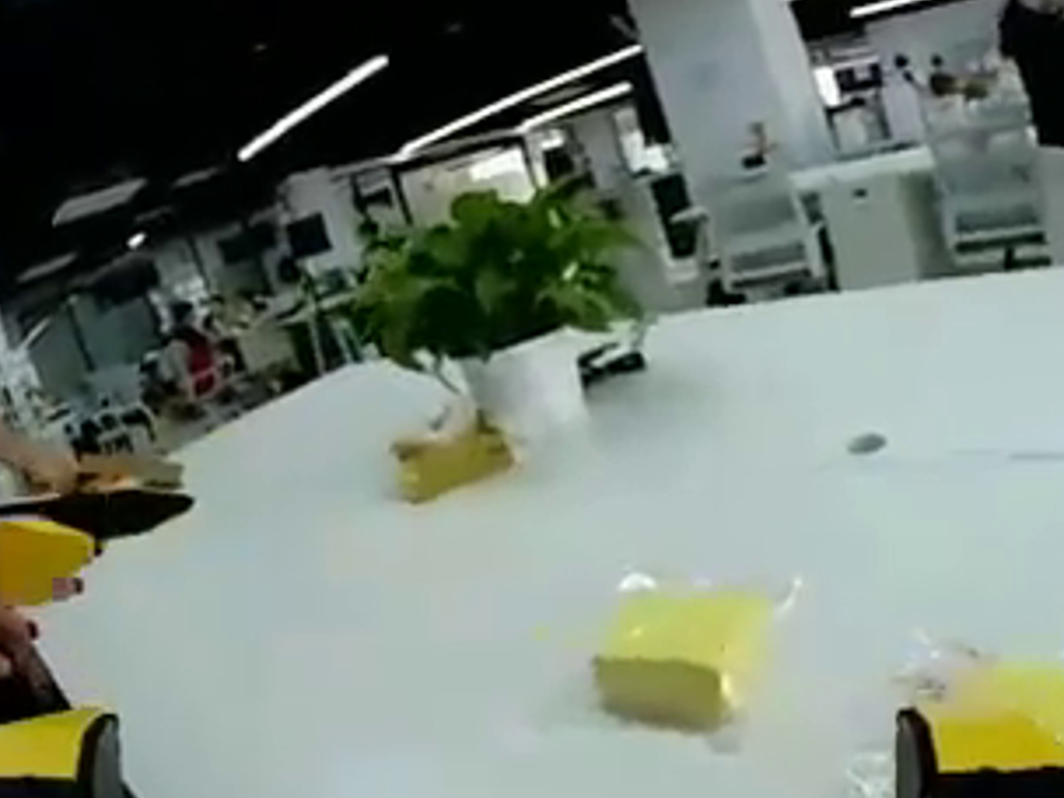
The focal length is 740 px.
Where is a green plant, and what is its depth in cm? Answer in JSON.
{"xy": [505, 271], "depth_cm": 88.3}
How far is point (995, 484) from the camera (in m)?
0.477
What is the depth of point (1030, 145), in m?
2.233
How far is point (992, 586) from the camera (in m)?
0.380
